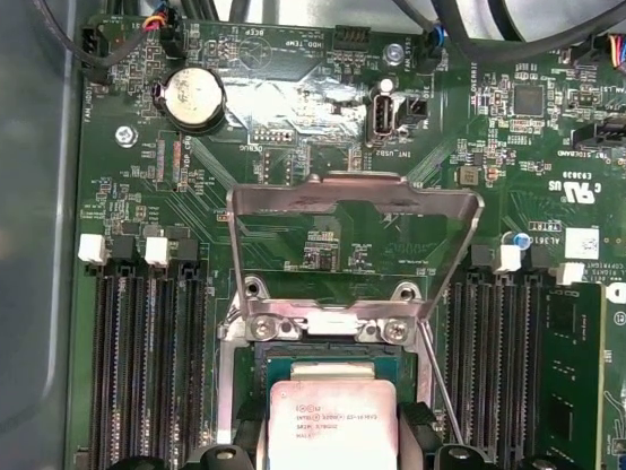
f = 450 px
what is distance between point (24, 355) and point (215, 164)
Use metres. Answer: 0.086 m
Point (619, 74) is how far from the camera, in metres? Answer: 0.172 m
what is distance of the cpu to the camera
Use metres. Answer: 0.144 m
